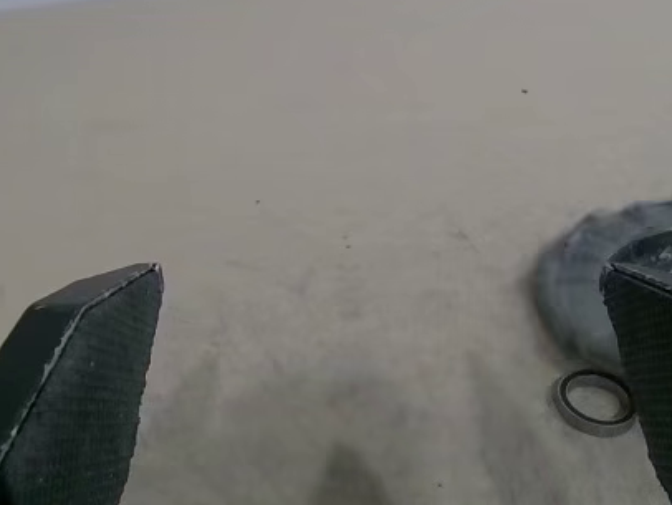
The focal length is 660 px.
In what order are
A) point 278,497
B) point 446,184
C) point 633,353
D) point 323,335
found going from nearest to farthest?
1. point 633,353
2. point 278,497
3. point 323,335
4. point 446,184

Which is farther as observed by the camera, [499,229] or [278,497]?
[499,229]

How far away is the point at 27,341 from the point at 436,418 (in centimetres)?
12.3

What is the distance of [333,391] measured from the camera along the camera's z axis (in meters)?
0.182

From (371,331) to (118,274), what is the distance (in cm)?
11.7

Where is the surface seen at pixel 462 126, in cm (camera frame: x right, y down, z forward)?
(6.1, -6.1, 31.5)

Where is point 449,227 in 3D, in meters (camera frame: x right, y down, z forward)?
(0.042, -0.009, 0.246)

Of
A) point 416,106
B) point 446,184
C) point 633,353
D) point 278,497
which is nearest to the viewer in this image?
point 633,353

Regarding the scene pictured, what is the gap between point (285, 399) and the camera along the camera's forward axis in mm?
180

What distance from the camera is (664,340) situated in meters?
0.087

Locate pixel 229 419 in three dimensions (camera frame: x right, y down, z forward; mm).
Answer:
(-29, 45, 175)

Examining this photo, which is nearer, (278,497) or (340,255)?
(278,497)

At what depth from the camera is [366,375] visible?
186 millimetres

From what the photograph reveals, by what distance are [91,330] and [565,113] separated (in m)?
0.295

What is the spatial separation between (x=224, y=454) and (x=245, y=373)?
28mm

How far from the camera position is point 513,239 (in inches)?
9.38

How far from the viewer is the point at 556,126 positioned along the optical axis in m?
0.312

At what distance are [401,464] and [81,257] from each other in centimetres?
14.3

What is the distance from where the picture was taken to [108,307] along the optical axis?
82 mm

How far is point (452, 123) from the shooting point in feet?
1.045

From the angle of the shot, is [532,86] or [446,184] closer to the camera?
[446,184]

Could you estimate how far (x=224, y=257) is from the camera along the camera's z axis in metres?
0.236
